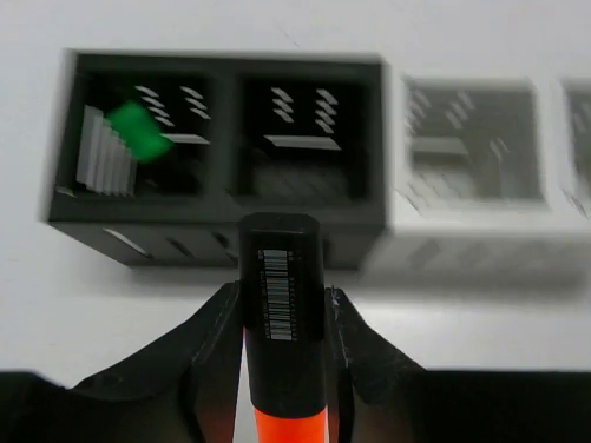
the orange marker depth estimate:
13.4 cm.
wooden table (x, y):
No wooden table in this image.
